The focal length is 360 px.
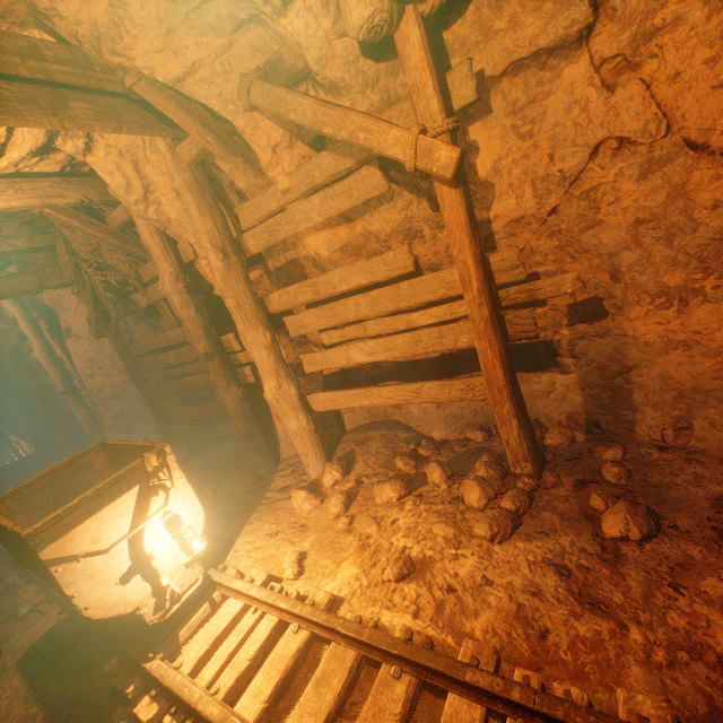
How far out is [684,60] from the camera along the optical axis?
214 cm

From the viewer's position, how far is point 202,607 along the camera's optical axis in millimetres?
3160

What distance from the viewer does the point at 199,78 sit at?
2820 millimetres

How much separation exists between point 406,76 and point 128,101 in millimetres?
2467

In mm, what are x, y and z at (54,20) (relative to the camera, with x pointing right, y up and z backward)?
(-2013, 2236, -2373)

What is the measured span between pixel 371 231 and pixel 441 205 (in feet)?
3.70

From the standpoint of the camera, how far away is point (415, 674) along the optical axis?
6.84ft

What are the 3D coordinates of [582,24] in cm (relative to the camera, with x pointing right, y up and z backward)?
(138, 211, -226)

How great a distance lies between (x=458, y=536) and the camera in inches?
113

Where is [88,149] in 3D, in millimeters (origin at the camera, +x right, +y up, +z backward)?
(-2886, 2241, -3824)

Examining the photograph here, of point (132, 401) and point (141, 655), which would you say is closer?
point (141, 655)

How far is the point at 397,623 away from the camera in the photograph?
2.49m

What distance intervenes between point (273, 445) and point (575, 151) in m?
5.01

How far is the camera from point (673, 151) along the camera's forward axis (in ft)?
7.74

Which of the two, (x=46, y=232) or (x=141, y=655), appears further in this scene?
(x=46, y=232)

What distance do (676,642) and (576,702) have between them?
0.69 m

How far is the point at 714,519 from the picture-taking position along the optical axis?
2451mm

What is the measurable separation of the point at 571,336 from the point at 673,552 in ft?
5.77

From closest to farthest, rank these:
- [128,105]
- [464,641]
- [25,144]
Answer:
1. [464,641]
2. [128,105]
3. [25,144]

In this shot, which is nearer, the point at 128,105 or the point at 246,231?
the point at 128,105

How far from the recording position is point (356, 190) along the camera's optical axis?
10.4 ft

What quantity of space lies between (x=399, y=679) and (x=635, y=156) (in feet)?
12.0

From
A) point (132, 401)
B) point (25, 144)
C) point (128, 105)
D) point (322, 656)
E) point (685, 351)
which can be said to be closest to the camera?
point (322, 656)
